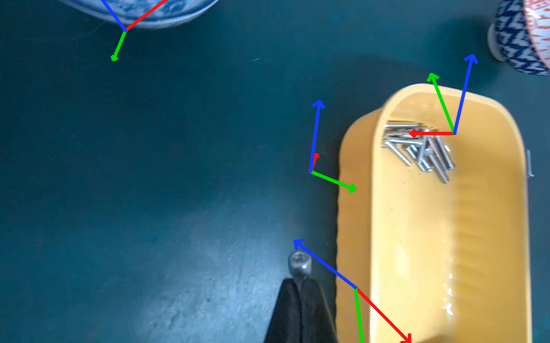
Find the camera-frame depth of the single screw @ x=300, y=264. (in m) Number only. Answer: 0.09
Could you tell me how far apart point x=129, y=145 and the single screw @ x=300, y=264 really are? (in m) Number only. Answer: 0.14
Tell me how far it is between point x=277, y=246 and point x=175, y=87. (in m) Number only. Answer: 0.13
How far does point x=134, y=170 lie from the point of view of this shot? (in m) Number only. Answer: 0.17
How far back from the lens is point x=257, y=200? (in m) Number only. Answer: 0.19
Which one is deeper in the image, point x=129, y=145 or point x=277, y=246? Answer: point x=277, y=246
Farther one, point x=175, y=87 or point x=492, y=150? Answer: point x=492, y=150
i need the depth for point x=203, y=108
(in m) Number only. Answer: 0.18
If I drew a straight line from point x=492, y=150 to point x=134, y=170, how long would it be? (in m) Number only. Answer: 0.29
